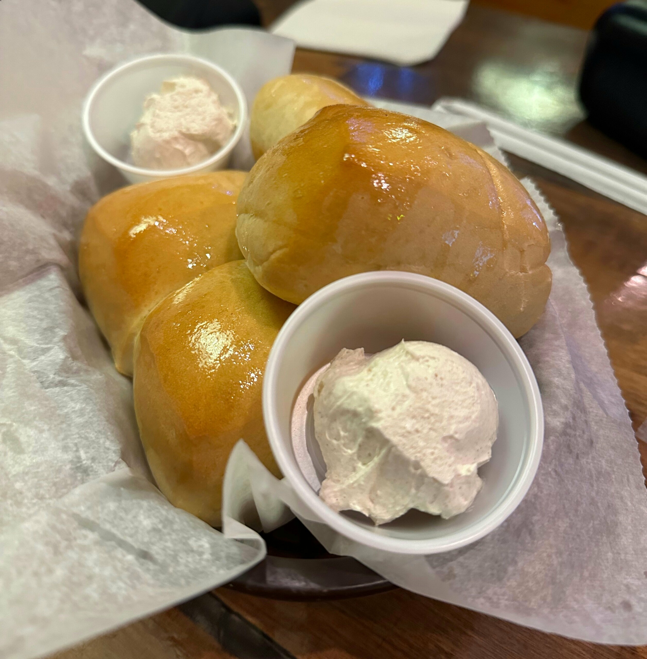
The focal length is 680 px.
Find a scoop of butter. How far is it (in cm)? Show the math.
Pixel: (403, 430)
Edge pixels: (321, 453), (495, 404)
Apparent size = √((495 − 321)² + (453 − 404)²) = 181 px
Actual size ≈ 4.1 cm
Depth = focal length × actual size / apparent size = 680 × 4.1 / 181 = 15.4 cm
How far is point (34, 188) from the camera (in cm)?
22.8
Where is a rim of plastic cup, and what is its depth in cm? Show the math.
Pixel: (504, 346)
Edge pixels: (306, 300), (502, 522)
Apparent size = √((502 − 306)² + (522 − 300)²) = 296 px
Actual size ≈ 6.7 cm
Depth = focal length × actual size / apparent size = 680 × 6.7 / 296 = 15.4 cm
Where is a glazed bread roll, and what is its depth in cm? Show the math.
Pixel: (392, 213)
Edge pixels: (244, 184), (547, 245)
Apparent size = √((547 − 244)² + (245 − 184)²) = 309 px
Actual size ≈ 7.8 cm
Depth = focal length × actual size / apparent size = 680 × 7.8 / 309 = 17.2 cm
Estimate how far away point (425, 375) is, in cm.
15.4
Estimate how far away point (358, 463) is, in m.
0.155
